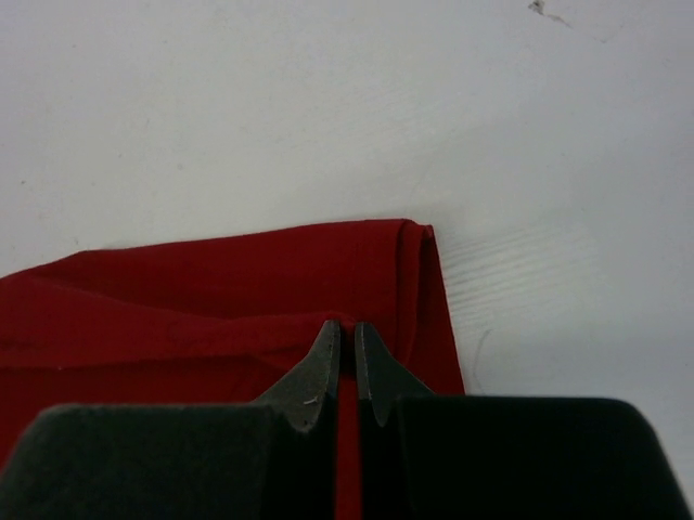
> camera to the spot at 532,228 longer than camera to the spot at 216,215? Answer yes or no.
no
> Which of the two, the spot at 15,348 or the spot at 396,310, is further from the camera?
the spot at 15,348
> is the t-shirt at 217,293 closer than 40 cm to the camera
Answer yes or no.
yes
